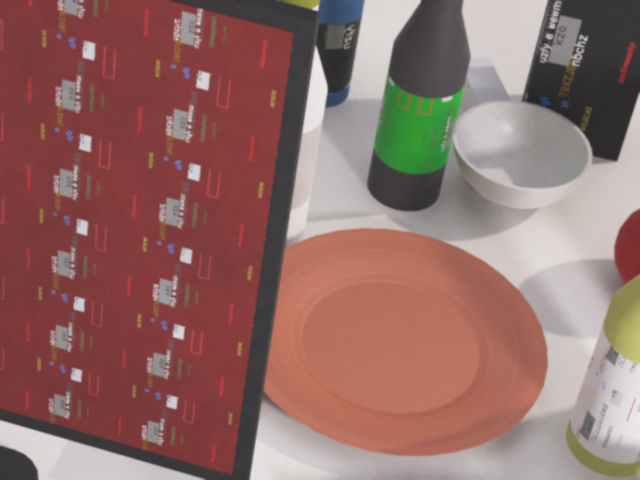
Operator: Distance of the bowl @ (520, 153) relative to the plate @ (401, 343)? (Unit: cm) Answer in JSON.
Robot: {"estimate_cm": 25}
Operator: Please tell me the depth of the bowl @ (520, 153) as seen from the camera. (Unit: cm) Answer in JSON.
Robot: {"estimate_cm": 139}
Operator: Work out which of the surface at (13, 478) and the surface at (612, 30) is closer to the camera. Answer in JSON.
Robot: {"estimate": "surface at (13, 478)"}
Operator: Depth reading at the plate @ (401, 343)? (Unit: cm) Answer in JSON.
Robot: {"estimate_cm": 121}
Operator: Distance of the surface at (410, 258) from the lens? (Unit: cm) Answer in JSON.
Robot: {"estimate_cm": 127}
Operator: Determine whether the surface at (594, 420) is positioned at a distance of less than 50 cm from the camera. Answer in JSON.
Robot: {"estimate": false}
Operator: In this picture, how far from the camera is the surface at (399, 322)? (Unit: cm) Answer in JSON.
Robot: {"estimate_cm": 123}
